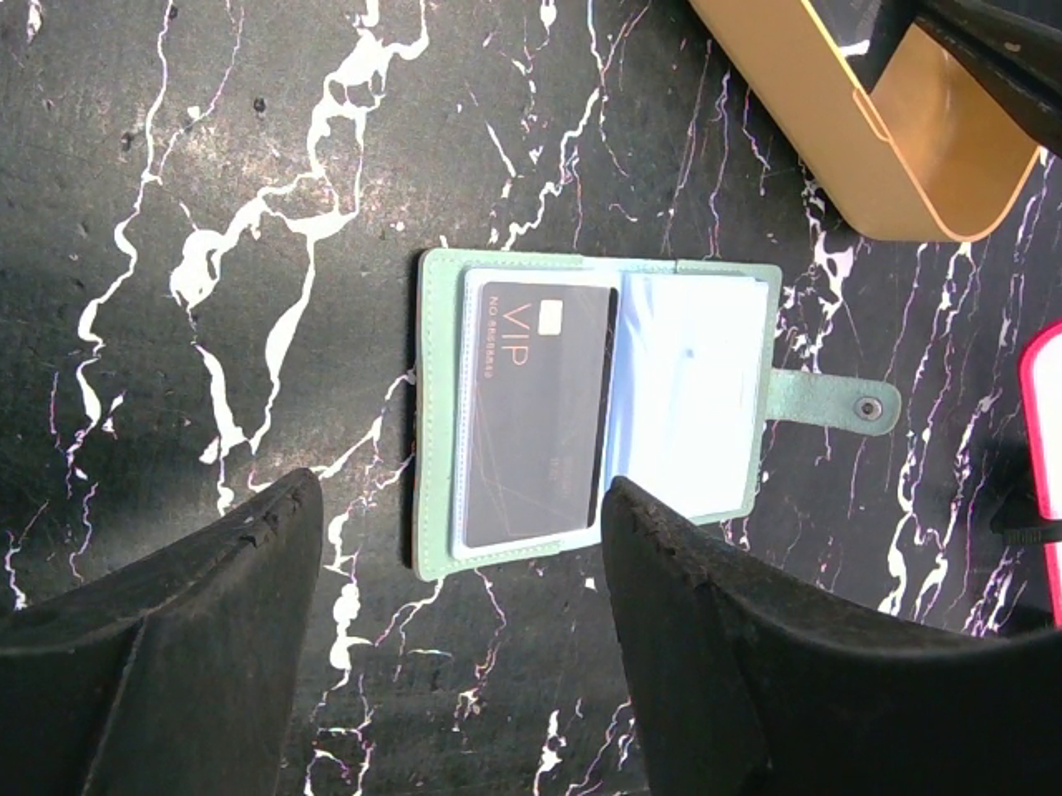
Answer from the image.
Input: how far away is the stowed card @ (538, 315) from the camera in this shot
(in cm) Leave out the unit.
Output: 22.7
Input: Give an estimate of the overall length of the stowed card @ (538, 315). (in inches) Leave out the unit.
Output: 3.6
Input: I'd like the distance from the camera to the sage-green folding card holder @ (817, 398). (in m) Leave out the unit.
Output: 0.294
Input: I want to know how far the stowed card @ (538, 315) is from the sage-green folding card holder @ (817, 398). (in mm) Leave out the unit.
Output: 141
